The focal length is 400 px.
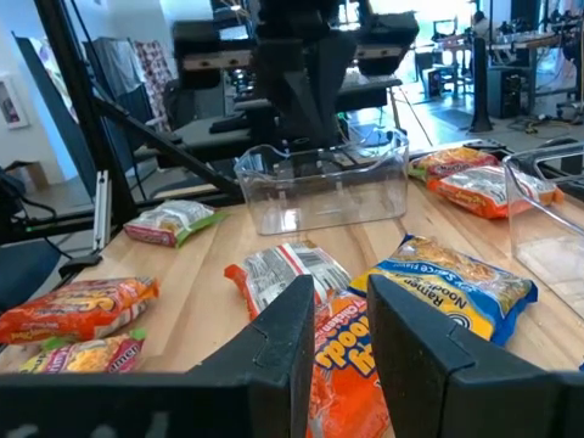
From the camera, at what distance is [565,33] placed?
3482mm

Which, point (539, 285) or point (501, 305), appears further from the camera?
point (539, 285)

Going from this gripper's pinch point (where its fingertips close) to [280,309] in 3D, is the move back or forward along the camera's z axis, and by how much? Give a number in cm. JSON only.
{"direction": "back", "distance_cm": 2.6}

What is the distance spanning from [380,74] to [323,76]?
84 mm

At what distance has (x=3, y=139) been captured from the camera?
4174 millimetres

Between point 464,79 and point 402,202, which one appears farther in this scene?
point 464,79

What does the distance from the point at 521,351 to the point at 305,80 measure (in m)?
0.27

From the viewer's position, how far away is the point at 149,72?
4201 mm

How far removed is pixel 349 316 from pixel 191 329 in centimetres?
18.4

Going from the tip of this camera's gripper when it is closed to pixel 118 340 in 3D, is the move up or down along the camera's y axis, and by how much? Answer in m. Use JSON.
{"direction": "down", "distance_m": 0.091}

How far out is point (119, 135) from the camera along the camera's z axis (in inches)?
31.21

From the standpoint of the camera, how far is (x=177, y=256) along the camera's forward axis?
597mm

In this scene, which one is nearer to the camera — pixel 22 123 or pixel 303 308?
pixel 303 308

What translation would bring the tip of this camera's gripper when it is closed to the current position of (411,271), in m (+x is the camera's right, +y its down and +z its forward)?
(0.099, 0.031, 0.262)

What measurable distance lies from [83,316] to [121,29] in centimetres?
446.3

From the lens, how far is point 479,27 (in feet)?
12.23

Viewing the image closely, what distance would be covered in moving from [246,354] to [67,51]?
0.75m

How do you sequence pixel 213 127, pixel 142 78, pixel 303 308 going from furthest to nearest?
pixel 142 78 → pixel 213 127 → pixel 303 308

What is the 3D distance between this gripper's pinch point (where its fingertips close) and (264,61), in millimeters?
214

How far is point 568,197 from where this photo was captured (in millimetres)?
532

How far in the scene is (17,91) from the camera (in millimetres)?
4081

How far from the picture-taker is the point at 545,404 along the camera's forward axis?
0.04 metres

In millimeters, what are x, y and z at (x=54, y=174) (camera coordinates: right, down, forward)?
(-2680, -501, 4538)

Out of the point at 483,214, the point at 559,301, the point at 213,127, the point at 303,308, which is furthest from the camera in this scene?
the point at 213,127

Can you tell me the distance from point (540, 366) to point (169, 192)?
0.78 m

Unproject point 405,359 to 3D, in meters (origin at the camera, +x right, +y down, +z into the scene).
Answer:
(0.023, 0.028, 0.079)

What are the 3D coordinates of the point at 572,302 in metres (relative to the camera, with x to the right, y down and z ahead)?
(0.253, 0.075, 0.343)
